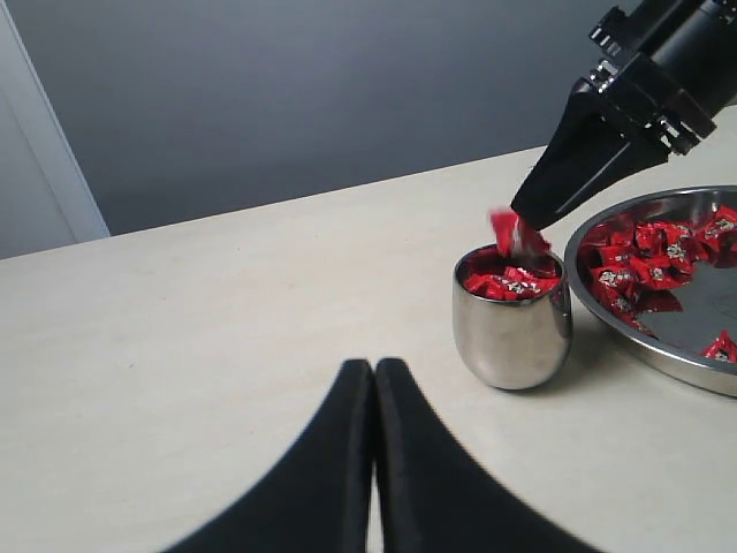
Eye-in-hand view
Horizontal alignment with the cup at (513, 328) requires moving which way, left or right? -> For the cup at (513, 328), it's right.
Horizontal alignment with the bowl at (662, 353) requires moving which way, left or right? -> For the bowl at (662, 353), it's right.
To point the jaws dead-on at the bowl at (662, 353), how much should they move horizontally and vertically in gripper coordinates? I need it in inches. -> Move 7.0 inches to the right and 4.2 inches down.
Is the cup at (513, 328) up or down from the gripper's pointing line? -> In the gripper's frame, pointing straight at the cup at (513, 328) requires the gripper to move down.
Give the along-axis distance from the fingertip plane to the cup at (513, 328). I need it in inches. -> Around 8.2 inches to go.
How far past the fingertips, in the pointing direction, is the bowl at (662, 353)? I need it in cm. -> Around 20.1 centimeters to go.
